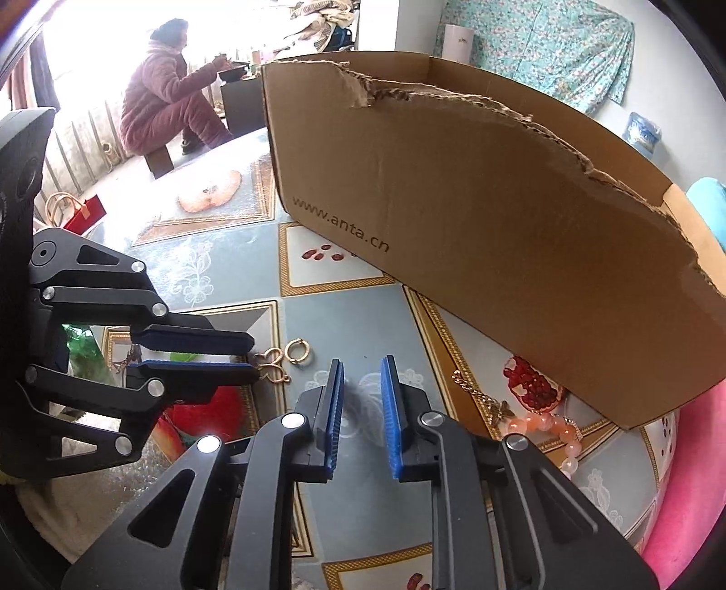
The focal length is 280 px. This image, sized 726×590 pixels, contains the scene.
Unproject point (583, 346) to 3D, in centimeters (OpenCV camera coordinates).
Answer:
(10.8, 2.2, 10.2)

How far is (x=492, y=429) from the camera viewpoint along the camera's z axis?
11.6 centimetres

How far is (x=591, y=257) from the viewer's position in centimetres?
7.6

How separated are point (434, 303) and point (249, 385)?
0.359 feet

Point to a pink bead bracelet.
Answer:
[551, 429]

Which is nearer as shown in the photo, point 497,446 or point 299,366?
point 497,446

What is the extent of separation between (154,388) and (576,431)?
20.4cm

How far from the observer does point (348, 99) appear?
9.6cm

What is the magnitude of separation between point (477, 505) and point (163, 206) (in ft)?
0.999

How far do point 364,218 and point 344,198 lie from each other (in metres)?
0.016

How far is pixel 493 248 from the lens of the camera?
10.7 cm

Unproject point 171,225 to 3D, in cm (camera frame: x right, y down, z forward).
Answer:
(-16.2, -6.4, 19.4)

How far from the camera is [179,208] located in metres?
0.206

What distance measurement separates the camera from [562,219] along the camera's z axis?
7.6cm

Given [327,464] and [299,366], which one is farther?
[299,366]

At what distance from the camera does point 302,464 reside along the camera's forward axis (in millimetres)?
66

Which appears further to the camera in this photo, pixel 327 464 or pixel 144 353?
pixel 144 353

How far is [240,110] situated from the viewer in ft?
3.759
